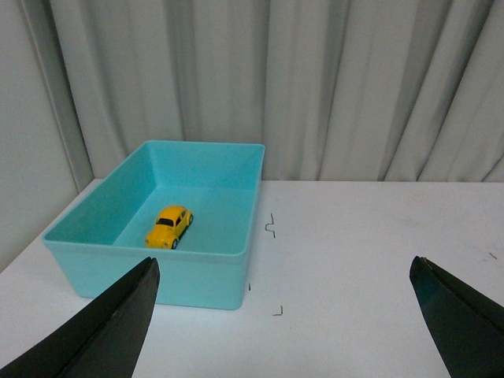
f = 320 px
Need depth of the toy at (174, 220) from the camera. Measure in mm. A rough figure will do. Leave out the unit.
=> 474
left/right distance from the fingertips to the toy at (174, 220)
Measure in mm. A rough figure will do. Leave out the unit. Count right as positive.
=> -125
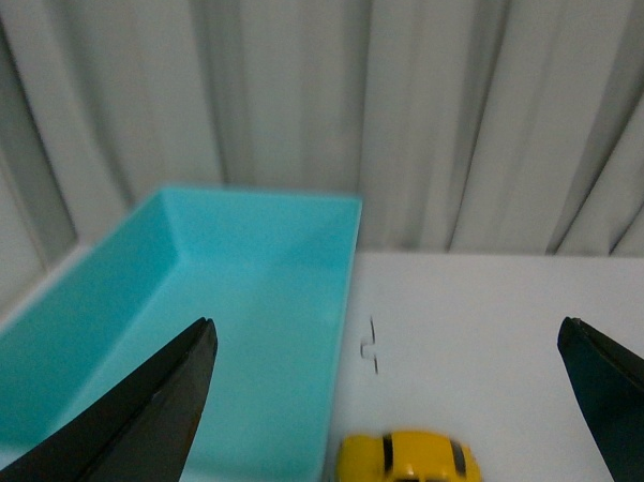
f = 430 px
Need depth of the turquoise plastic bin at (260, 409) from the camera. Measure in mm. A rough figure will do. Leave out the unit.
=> 370
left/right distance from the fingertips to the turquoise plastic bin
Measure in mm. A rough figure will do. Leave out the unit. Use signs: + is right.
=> -79
